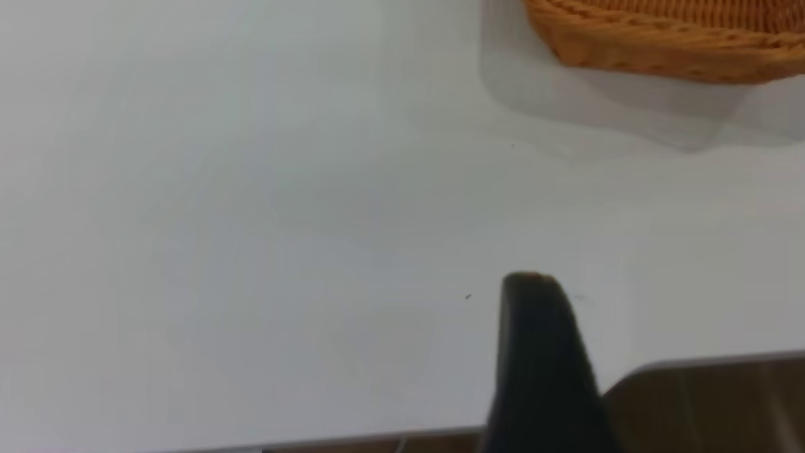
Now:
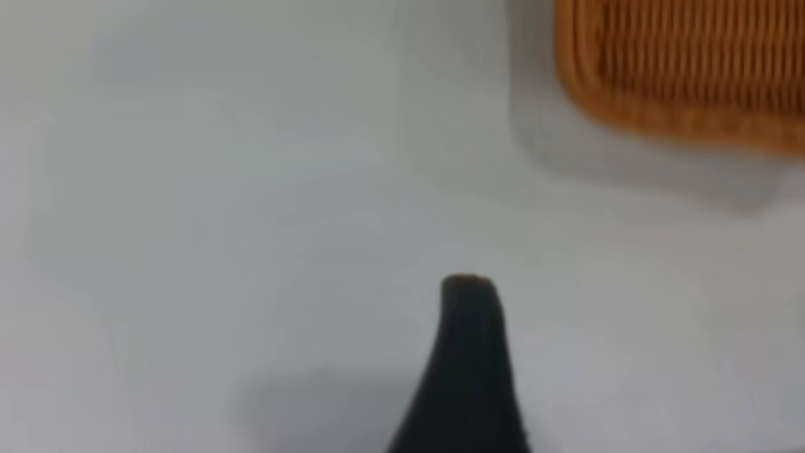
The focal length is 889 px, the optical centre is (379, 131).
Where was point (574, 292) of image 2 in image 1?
[529, 212]
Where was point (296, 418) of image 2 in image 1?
[265, 308]
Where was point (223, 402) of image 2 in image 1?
[199, 292]
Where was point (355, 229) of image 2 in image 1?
[334, 152]
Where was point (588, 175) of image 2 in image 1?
[546, 117]
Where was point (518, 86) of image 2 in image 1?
[487, 44]
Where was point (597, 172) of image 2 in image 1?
[554, 115]
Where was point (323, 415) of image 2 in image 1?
[292, 307]
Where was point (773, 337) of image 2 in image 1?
[711, 256]
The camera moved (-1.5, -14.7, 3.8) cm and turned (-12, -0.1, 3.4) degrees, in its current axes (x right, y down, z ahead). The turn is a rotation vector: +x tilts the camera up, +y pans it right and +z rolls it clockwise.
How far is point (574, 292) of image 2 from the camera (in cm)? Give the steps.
In image 1: (529, 212)
Lens distortion: small
Without the rotation = (529, 212) rotated by (12, 0.1, -3.4) degrees = (530, 16)
Disparity in y = 16 - 292 = -276 px
Pixels from centre = 16 - 131 = -115 px
Depth = (focal length * move down - pixels from centre * move ahead) / disparity = (889 * (-14.7) - (-115) * 3.8) / (-276) = (-13068.3 - (-437)) / (-276) = -12631.3 / (-276) = 45.8 cm
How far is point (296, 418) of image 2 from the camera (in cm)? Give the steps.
In image 1: (265, 308)
Lens distortion: small
Without the rotation = (265, 308) rotated by (12, 0.1, -3.4) degrees = (274, 126)
Disparity in y = 126 - 418 = -292 px
Pixels from centre = 126 - 131 = -5 px
Depth = (focal length * move down - pixels from centre * move ahead) / disparity = (889 * (-14.7) - (-5) * 3.8) / (-292) = (-13068.3 - (-19)) / (-292) = -13049.3 / (-292) = 44.7 cm
